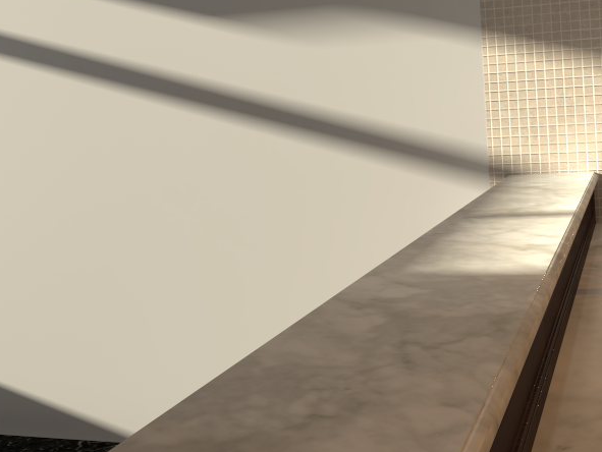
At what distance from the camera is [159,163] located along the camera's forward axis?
3.75 meters

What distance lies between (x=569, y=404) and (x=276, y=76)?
2.36 metres

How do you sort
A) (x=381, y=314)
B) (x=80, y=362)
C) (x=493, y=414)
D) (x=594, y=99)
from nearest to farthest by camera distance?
(x=493, y=414)
(x=381, y=314)
(x=594, y=99)
(x=80, y=362)

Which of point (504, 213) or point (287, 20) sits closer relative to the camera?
point (504, 213)

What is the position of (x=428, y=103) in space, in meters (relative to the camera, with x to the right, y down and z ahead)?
(0.48, -0.46, 3.32)

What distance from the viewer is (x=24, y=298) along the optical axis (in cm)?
408

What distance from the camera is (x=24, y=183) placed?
158 inches

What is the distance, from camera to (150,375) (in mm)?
3909

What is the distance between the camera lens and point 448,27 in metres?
3.25

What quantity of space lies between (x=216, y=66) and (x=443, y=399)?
2.88m

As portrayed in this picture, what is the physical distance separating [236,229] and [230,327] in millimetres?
403

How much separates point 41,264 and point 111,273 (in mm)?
353

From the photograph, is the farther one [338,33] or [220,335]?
[220,335]

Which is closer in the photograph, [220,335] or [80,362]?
[220,335]

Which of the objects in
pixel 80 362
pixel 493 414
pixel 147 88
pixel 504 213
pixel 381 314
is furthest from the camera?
pixel 80 362

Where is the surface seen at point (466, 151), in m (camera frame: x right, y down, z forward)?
(0.61, -0.28, 3.30)

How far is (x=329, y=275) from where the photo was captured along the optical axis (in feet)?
11.7

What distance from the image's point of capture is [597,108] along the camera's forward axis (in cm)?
311

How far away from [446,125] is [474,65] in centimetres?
24

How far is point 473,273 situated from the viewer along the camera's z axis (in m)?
1.48

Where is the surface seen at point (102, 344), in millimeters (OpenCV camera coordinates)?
(-848, 501, 3974)

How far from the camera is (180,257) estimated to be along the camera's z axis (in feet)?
12.4

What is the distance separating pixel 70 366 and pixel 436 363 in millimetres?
3289
